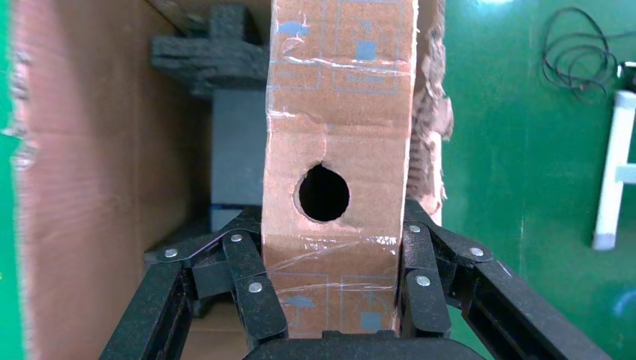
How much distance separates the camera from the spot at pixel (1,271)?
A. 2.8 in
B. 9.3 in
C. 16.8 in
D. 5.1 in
C
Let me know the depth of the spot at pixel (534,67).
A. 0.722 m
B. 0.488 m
B
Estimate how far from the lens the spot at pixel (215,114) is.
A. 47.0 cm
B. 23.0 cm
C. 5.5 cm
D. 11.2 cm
A
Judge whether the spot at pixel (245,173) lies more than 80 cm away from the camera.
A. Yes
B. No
B
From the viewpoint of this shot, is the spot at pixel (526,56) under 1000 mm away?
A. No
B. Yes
B
